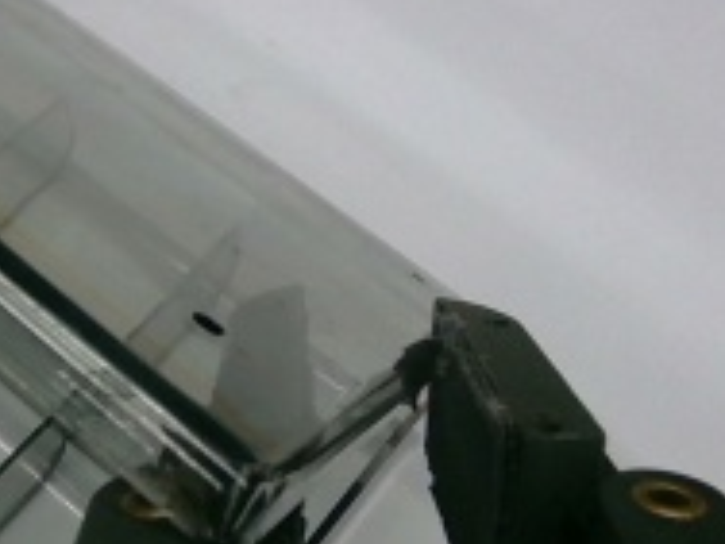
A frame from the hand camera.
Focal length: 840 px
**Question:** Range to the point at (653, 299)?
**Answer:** 23.3 cm

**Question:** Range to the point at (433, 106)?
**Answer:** 25.4 cm

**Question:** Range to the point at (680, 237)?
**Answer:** 24.2 cm

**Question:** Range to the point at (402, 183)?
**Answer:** 24.1 cm

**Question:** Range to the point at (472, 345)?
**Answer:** 9.4 cm

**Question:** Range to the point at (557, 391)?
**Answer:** 8.4 cm

